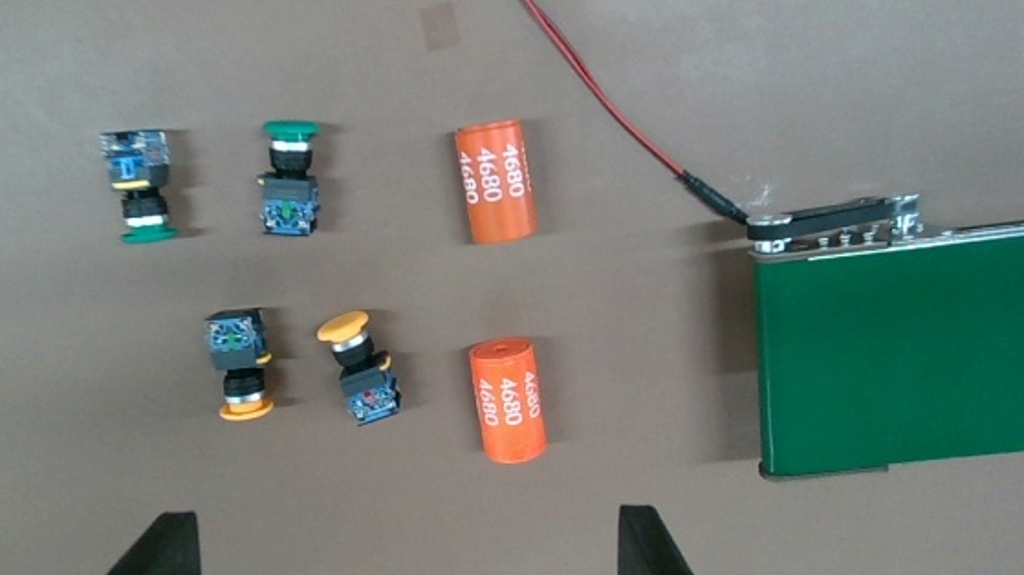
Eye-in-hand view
Side to side, the width of the orange cylinder at (491, 149) is about 4.3 cm.
At full length, the orange cylinder at (491, 149) measures close to 7.9 cm.
